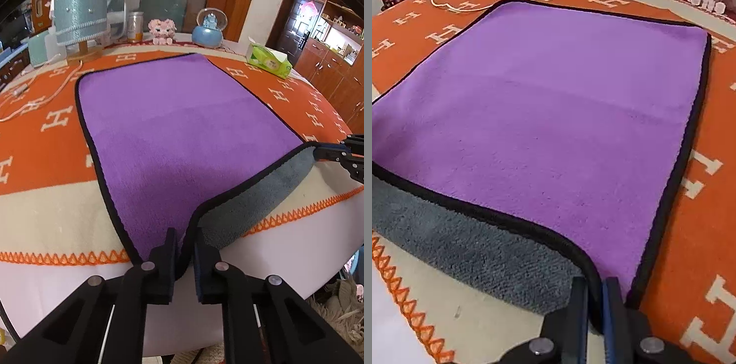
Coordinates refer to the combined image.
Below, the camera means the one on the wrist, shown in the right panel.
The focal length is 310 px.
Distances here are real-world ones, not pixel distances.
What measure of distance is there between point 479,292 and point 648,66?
0.779ft

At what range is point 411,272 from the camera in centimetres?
16.2

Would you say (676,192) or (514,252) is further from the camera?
(676,192)

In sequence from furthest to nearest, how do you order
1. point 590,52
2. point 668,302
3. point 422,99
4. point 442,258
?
point 590,52, point 422,99, point 442,258, point 668,302

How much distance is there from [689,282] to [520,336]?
9.3 centimetres

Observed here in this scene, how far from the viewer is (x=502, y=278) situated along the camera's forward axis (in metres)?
0.150

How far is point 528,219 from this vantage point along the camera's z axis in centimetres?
17.3

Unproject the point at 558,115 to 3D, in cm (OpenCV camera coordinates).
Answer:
(0.3, -4.9, 22.5)

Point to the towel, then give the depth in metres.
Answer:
[542, 113], 0.228 metres

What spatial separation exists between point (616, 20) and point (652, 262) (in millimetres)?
301

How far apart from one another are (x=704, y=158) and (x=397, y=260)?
0.217m

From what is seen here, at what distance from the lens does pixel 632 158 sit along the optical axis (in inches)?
7.68

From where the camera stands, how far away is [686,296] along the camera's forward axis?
0.140 meters

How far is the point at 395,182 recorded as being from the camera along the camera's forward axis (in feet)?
0.639

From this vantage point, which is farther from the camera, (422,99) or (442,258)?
(422,99)

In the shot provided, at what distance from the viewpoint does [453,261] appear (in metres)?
0.159

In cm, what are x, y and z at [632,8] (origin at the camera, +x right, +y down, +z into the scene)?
(10.3, -25.2, 37.6)

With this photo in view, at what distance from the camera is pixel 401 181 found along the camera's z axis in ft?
0.642
